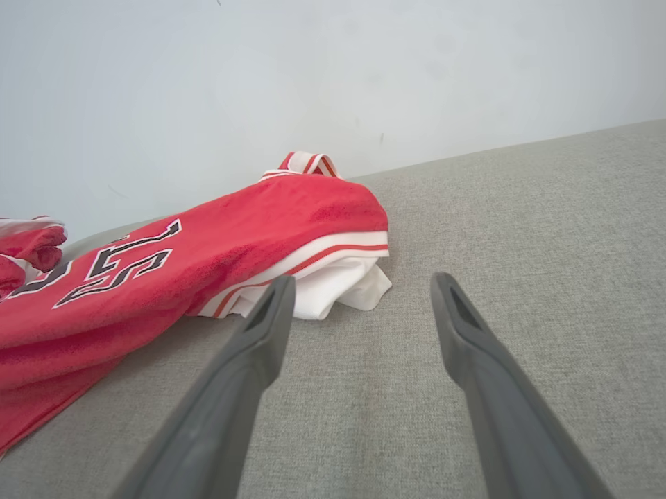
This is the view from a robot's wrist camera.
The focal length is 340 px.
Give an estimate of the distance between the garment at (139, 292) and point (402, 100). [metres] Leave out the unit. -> 0.472
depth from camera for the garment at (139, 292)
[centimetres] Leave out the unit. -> 21.6
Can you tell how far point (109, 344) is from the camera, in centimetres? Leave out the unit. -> 22.5
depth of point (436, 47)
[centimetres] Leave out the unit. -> 49.0
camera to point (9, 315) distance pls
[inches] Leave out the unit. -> 9.1
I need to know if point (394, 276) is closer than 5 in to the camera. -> no
